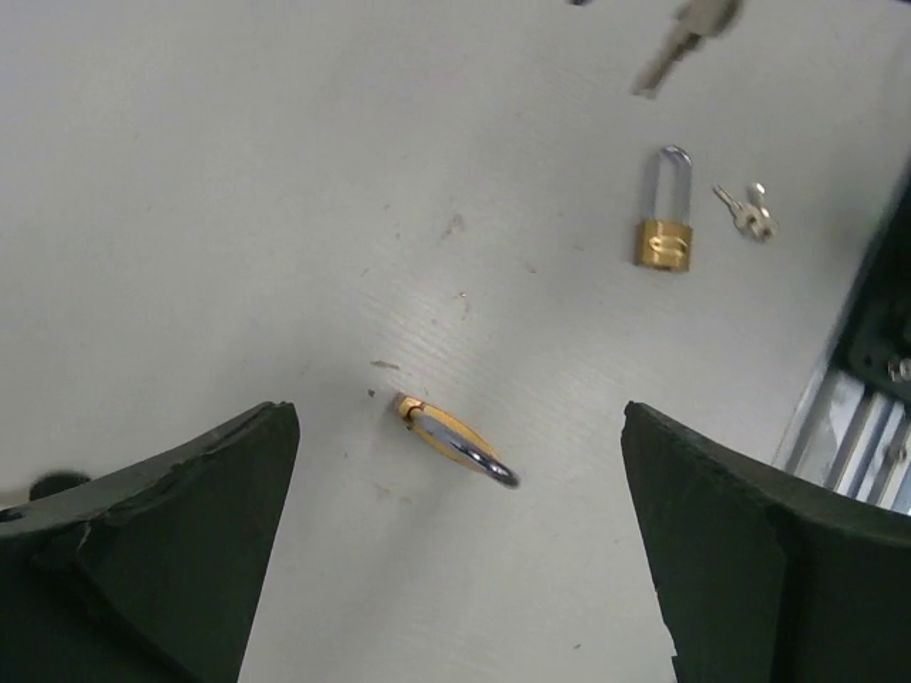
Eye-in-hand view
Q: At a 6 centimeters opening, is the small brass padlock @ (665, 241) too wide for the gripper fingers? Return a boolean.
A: false
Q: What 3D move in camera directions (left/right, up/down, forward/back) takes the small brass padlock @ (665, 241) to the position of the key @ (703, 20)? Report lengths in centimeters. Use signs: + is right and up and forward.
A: 3.2, 13.9, 2.0
